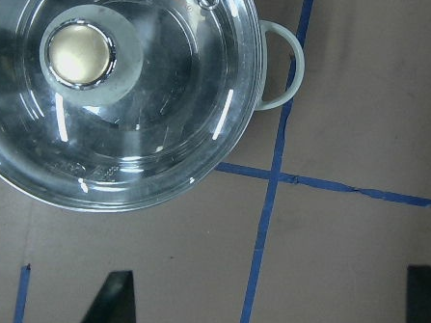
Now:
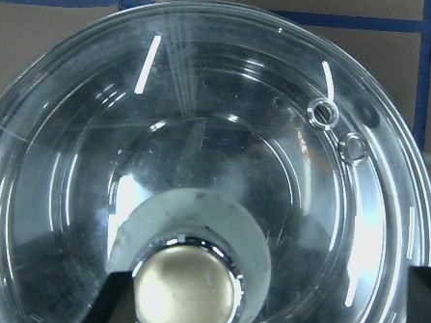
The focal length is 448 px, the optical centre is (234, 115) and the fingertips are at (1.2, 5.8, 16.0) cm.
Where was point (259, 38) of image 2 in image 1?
out of view
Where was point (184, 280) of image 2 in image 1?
[80, 42]
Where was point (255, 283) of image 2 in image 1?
[131, 69]
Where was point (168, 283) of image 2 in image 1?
[70, 44]
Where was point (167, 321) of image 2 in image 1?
[67, 65]
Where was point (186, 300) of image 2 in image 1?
[79, 54]
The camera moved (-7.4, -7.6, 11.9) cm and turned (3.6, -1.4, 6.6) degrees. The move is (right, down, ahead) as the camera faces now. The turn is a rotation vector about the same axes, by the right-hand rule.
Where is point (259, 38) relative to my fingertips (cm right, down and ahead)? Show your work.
Same point in image 1: out of view, so can't triangulate
Depth ≈ 23.0 cm
Right of the camera = (x - centre x) · depth / focal length = (259 - 234) · 23.0 / 448 = 1.3 cm
Down from the camera = (y - centre y) · depth / focal length = (38 - 115) · 23.0 / 448 = -4.0 cm
From the fingertips = (right, down, depth) - fingertips = (1.3, -4.0, 23.0) - (1.2, 5.8, 16.0) = (0.1, -9.8, 7.0) cm
Would the fingertips close on that exact spot? no
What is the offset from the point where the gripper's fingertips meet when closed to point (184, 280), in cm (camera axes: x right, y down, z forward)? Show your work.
Same point in image 1: (80, 42)
Lens distortion: small
Corrected for the turn = (80, 42) rotated by (-3.6, 1.4, -6.6) degrees = (88, 88)
Parallax in y = 88 - 280 = -192 px
Pixels from centre = 88 - 115 = -27 px
Depth = (focal length · move down - pixels from centre · move ahead) / parallax = (448 · (-7.6) - (-27) · 11.9) / (-192) = (-3404.8 - (-321.3)) / (-192) = -3083.5 / (-192) = 16.1 cm
Right of the camera = (x - centre x) · depth / focal length = (184 - 234) · 16.1 / 448 = -1.8 cm
Down from the camera = (y - centre y) · depth / focal length = (280 - 115) · 16.1 / 448 = 5.9 cm
From the fingertips = (right, down, depth) - fingertips = (-1.8, 5.9, 16.1) - (1.2, 5.8, 16.0) = (-3.0, 0.1, 0.1) cm
Would the fingertips close on that exact spot? maybe
